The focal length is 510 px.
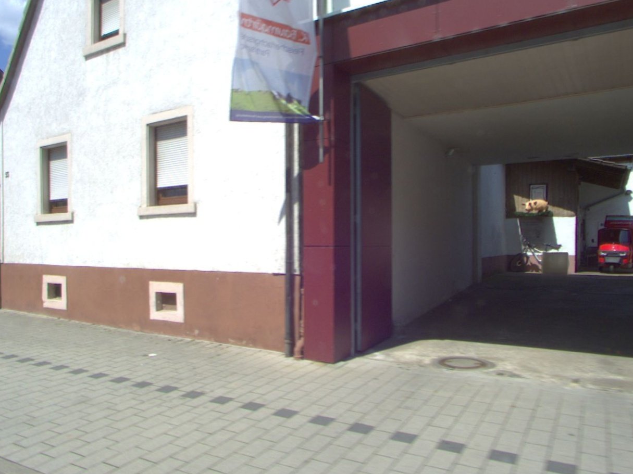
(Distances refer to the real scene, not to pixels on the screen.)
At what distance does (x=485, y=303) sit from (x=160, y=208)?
720 cm

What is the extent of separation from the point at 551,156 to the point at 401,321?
7.23 m

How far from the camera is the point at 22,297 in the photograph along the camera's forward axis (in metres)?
10.1

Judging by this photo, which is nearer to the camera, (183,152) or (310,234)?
(310,234)

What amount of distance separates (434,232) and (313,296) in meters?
5.04

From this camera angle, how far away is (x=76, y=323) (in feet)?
28.9

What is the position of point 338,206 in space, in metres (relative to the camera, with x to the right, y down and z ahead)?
(0.27, -0.36, 6.26)

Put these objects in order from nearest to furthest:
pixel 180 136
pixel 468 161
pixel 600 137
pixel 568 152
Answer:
pixel 180 136 → pixel 600 137 → pixel 568 152 → pixel 468 161

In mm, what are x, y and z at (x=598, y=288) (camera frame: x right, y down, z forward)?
(7041, 1248, 13334)

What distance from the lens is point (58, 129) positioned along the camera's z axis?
9.47 meters

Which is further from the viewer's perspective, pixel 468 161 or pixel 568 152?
pixel 468 161

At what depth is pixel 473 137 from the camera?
1053cm

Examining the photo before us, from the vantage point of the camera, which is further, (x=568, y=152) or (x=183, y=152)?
(x=568, y=152)

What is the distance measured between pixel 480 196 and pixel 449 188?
3.02 m

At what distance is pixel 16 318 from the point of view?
30.3 ft

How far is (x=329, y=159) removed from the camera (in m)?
6.18

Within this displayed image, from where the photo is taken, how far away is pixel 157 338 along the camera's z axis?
7.59 metres

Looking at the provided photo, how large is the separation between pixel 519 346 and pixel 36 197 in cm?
906

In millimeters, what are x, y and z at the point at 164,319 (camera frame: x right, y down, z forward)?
(-2391, 1243, 7864)

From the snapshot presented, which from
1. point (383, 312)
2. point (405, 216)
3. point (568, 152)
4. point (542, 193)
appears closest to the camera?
point (383, 312)

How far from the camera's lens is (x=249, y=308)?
695cm

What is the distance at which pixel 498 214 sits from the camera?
58.1 ft

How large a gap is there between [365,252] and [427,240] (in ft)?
11.9
